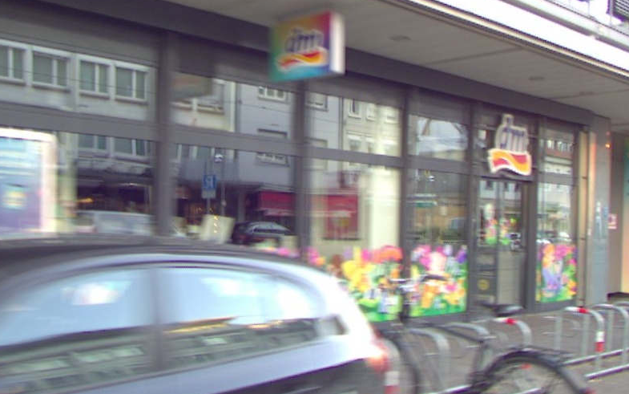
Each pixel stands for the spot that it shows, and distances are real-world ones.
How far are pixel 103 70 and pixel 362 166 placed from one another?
3817mm

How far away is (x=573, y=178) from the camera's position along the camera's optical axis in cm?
1479

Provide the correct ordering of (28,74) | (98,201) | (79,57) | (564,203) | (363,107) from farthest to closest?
(564,203) → (98,201) → (363,107) → (28,74) → (79,57)

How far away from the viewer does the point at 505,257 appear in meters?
14.4

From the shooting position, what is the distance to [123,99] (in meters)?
10.5

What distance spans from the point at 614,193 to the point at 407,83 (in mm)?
9298

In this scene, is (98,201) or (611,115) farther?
(611,115)

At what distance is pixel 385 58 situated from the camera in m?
10.3

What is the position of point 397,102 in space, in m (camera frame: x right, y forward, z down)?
(1.02, 10.83, -1.18)

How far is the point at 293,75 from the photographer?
318 inches

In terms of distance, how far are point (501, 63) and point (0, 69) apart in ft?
21.5

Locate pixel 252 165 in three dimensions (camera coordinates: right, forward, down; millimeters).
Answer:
(-1659, 20695, -778)

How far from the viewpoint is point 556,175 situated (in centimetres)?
1443

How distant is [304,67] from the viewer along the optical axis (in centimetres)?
802

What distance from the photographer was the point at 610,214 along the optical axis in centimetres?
1607

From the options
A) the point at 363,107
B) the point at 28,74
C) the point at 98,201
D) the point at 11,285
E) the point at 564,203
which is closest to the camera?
the point at 11,285

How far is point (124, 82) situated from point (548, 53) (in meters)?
5.31

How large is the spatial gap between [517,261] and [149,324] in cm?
1099

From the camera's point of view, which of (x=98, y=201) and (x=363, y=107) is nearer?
(x=363, y=107)

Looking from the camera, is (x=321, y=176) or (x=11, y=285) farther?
(x=321, y=176)

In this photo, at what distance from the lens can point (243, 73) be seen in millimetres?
8539

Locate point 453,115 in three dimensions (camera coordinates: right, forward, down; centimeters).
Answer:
(187, 1182, -110)

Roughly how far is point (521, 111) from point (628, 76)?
1.59 m
